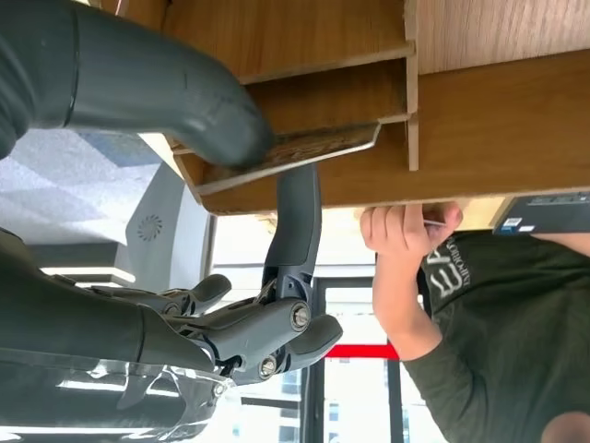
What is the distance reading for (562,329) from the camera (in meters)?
0.761

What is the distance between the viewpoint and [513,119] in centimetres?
16.6

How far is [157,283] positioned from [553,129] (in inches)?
47.17

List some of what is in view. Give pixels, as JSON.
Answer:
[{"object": "card", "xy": [293, 152]}]

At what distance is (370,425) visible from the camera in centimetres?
310.8

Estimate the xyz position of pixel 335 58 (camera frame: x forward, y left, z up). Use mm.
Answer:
(135, -13, 55)

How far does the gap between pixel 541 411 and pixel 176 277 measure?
99.0 cm

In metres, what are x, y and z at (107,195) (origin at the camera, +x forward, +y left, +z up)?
(2.261, 1.103, 0.155)

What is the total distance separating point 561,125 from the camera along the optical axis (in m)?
0.160

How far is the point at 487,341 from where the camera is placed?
79.8 cm

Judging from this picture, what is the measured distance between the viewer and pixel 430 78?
0.183 meters

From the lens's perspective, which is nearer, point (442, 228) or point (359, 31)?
point (359, 31)

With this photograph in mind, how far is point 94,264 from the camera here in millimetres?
2973

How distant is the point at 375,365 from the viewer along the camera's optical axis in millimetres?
3273

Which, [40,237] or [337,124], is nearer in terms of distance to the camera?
[337,124]

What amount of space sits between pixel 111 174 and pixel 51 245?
156.2 centimetres

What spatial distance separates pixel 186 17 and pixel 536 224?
506mm
